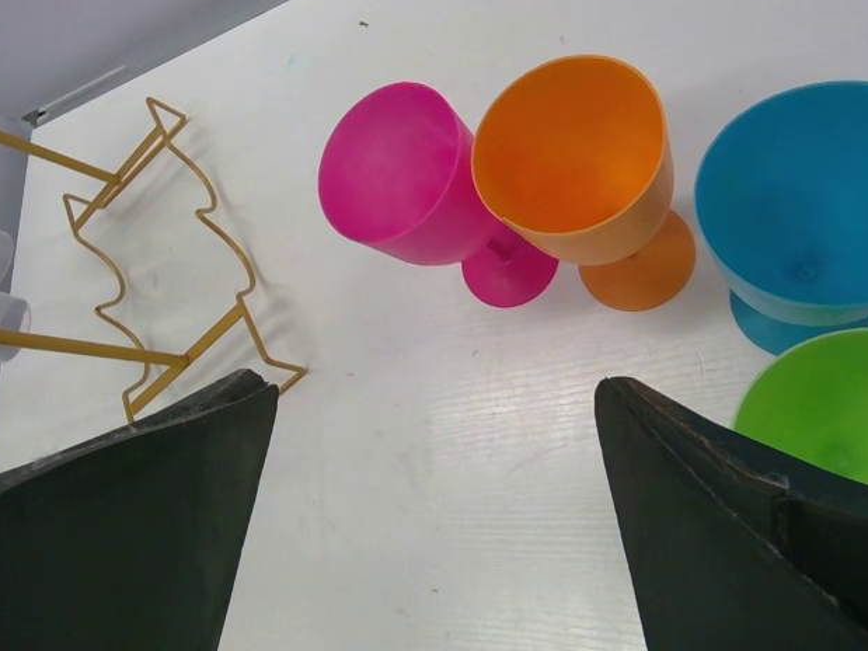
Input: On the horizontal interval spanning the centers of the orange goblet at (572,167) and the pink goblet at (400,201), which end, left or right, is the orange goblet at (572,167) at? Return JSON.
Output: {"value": "right"}
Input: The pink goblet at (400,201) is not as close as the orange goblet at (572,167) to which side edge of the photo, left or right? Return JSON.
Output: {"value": "right"}
